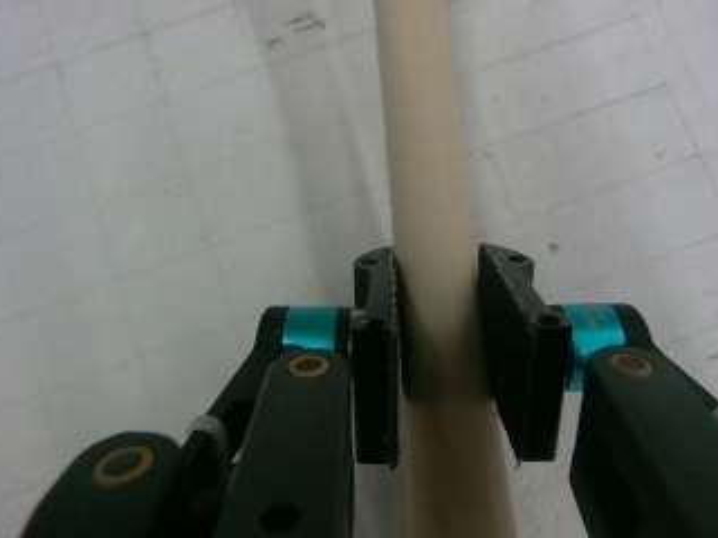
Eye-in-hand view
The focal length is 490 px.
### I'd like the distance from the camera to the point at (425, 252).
About 89 mm from the camera.

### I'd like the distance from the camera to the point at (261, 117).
About 121 mm from the camera.

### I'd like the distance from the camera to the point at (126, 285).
About 119 mm from the camera.

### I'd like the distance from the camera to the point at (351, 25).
About 123 mm from the camera.

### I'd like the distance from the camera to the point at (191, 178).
About 121 mm from the camera.

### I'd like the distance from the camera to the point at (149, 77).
About 125 mm from the camera.

